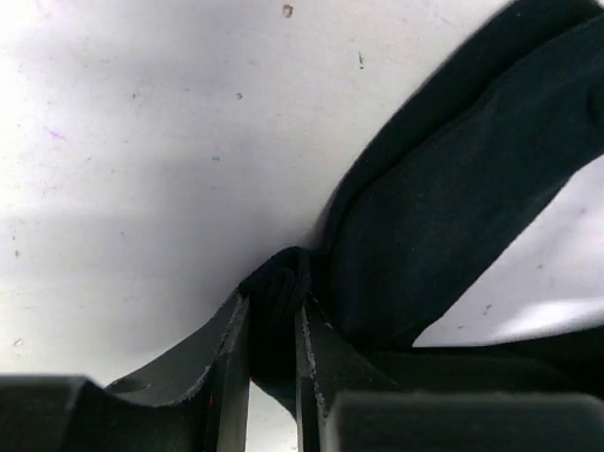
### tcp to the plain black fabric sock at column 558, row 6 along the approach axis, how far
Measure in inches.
About 2.6 in.

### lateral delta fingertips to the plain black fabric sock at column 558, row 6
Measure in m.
0.085 m right.

